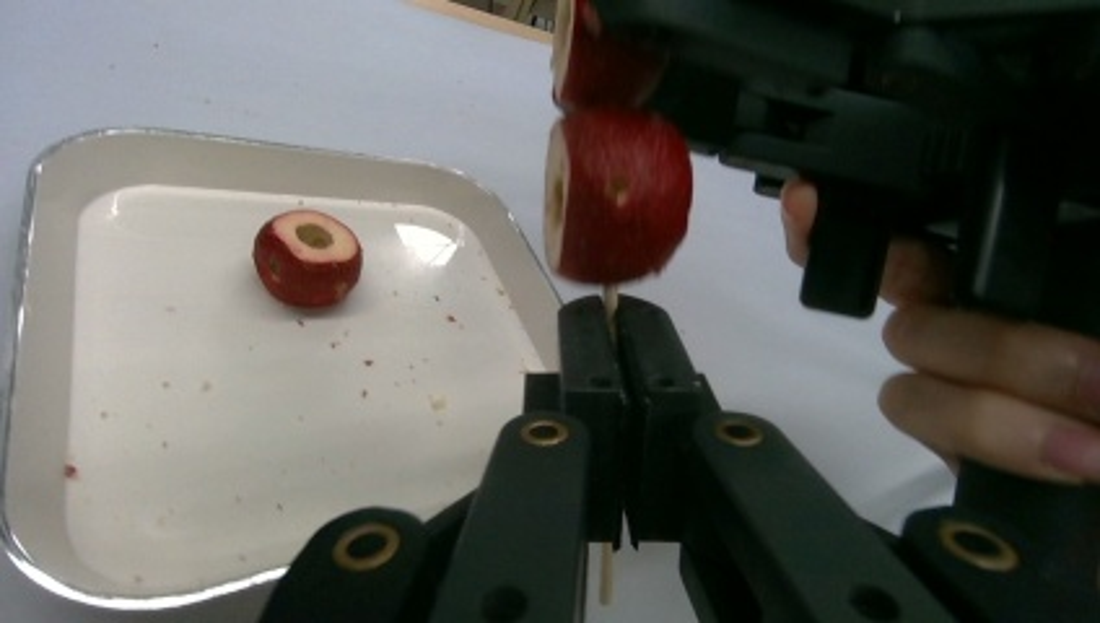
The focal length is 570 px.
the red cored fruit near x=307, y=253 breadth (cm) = 3.0
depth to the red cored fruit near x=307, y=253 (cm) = 16.7
